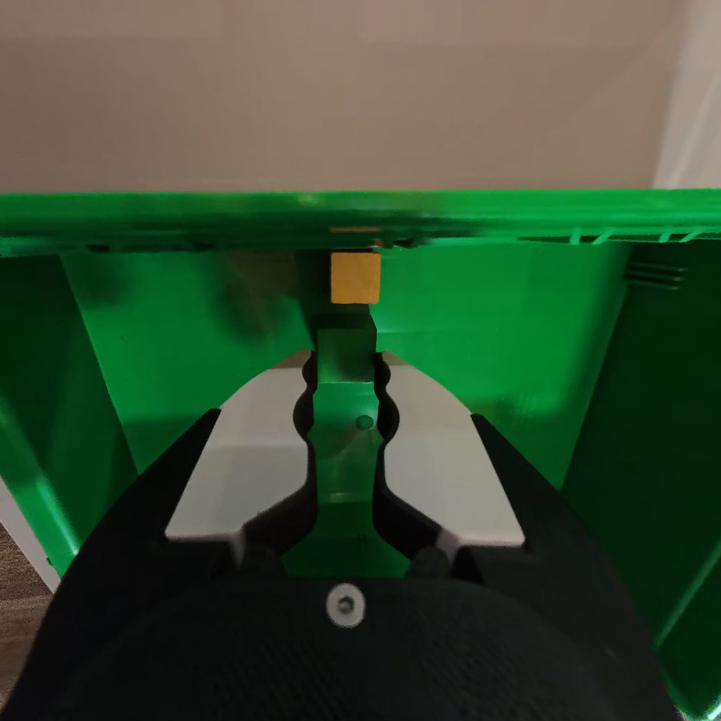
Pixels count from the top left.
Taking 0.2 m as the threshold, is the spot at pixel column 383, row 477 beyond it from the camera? No
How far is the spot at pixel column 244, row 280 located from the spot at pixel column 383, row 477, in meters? 0.115 m
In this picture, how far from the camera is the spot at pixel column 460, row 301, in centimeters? 16.7 cm
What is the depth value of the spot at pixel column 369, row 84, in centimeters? 13.3 cm
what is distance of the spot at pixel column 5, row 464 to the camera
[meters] 0.121 m
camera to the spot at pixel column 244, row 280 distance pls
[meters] 0.152 m
